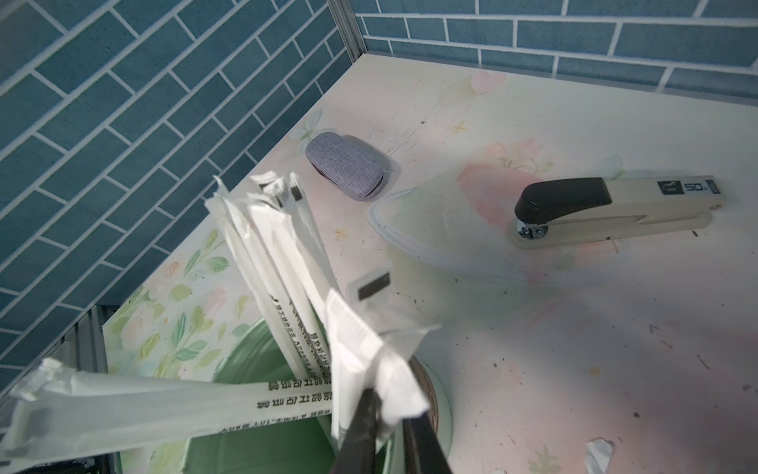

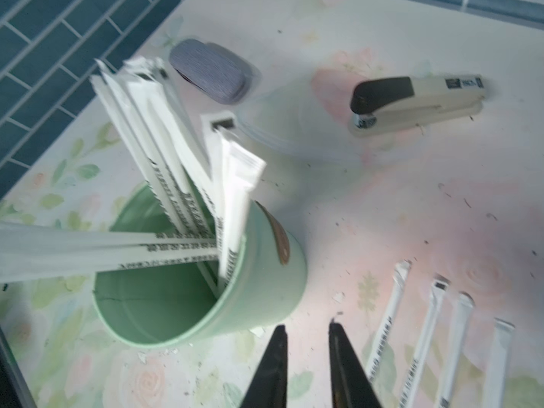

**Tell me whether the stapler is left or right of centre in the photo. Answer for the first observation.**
Right.

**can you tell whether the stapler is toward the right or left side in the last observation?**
Right.

